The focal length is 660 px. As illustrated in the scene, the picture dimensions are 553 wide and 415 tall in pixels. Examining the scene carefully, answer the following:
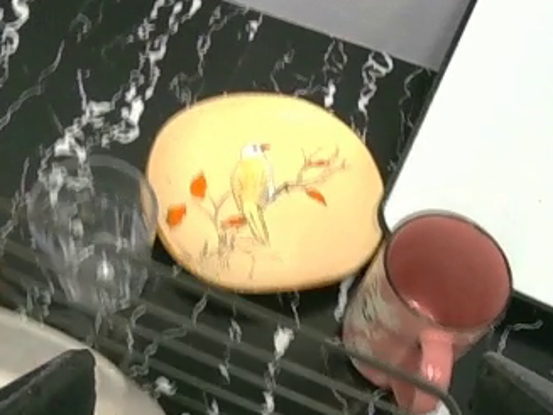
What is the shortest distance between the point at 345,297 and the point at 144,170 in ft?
0.66

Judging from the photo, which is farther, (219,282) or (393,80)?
(393,80)

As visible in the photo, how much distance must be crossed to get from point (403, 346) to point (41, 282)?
27.4 centimetres

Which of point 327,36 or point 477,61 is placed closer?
point 477,61

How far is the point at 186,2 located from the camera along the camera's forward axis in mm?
703

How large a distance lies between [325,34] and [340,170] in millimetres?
188

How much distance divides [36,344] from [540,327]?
39.8cm

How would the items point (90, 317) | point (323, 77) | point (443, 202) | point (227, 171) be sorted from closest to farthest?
1. point (90, 317)
2. point (443, 202)
3. point (227, 171)
4. point (323, 77)

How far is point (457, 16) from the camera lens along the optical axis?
0.66 m

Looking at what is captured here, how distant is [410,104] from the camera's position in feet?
2.20

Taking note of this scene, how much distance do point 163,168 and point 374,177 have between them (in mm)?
180

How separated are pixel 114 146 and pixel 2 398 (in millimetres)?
492

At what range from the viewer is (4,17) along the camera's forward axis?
651mm

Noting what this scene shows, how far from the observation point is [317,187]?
58.0cm

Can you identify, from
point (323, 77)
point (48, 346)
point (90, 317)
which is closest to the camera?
point (48, 346)

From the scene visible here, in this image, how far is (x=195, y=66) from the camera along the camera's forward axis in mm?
653

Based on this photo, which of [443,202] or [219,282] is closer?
[219,282]

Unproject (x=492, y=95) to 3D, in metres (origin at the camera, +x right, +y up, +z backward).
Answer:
(0.173, 0.088, -0.538)

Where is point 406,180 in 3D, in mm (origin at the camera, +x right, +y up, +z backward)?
(104, 21, -533)

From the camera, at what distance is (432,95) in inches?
21.28

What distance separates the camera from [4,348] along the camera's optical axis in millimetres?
348

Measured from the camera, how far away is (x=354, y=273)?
21.52 inches

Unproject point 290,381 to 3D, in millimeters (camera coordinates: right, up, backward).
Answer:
(10, -130, -485)
